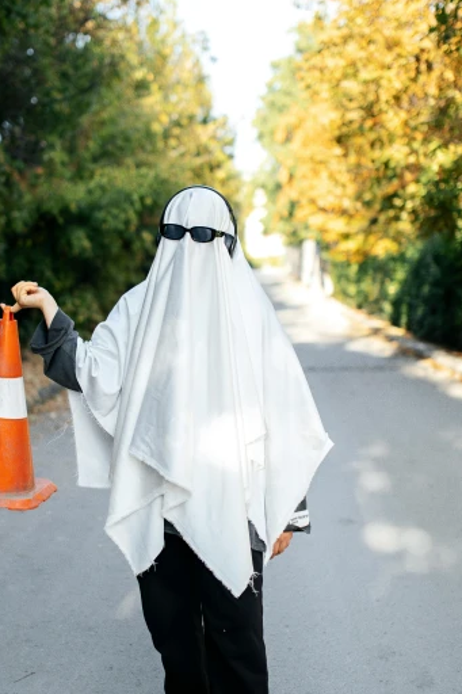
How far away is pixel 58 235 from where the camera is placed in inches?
645

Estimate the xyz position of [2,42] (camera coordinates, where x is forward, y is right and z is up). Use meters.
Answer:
(11.78, -2.62, 3.48)

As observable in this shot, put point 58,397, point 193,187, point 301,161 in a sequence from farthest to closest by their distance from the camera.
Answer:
point 301,161 → point 58,397 → point 193,187

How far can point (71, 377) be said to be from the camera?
11.4 feet

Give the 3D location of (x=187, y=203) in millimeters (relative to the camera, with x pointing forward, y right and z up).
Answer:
(3369, -142, 465)

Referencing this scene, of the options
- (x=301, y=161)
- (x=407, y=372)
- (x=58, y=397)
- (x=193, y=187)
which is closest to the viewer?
(x=193, y=187)

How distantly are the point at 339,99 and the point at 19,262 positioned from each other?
22.2 ft

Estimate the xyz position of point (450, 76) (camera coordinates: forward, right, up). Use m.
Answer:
(16.46, 3.44, 4.24)

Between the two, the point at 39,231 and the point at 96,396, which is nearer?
the point at 96,396

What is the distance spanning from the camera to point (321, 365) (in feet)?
55.3

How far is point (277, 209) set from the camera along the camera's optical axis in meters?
54.1

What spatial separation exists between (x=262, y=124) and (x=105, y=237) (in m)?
48.2

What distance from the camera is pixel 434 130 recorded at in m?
14.9

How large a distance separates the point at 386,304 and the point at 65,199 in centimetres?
1272

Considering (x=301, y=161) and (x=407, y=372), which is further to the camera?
(x=301, y=161)

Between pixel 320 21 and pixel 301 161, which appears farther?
pixel 301 161

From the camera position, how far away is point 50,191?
15.4 m

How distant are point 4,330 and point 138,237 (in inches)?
607

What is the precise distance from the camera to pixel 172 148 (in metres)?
31.8

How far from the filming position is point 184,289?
3327mm

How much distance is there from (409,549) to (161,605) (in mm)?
3265

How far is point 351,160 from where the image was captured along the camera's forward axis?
69.9ft

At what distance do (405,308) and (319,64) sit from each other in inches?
244
